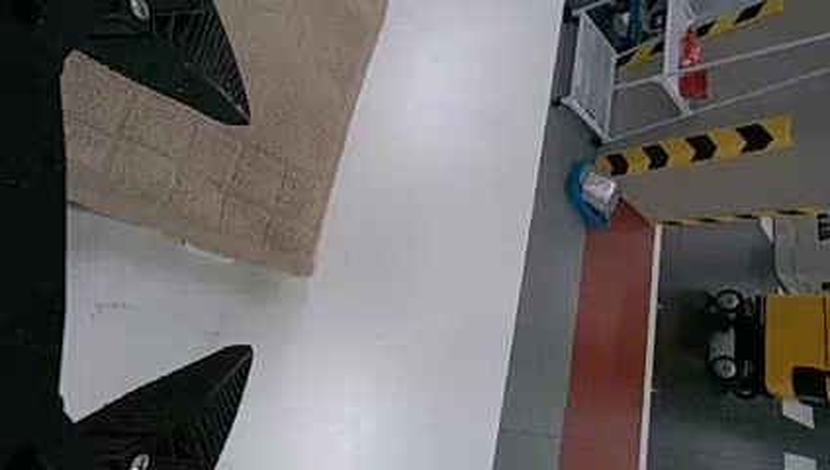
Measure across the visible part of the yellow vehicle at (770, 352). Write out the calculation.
Real span: about 70.7 cm
Opposite edges: (767, 395), (774, 297)
Span in pixels = sqrt((774 - 767)^2 + (395 - 297)^2) = 98 px
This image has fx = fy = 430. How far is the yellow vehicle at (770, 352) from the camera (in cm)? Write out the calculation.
Depth = focal length * real span / span in pixels = 430 * 70.7 / 98 = 310.2 cm
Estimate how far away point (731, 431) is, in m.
3.550
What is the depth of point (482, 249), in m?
0.395
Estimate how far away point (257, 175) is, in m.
0.256
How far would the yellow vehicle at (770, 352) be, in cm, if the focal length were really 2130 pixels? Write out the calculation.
Depth = focal length * real span / span in pixels = 2130 * 70.7 / 98 = 1536.6 cm
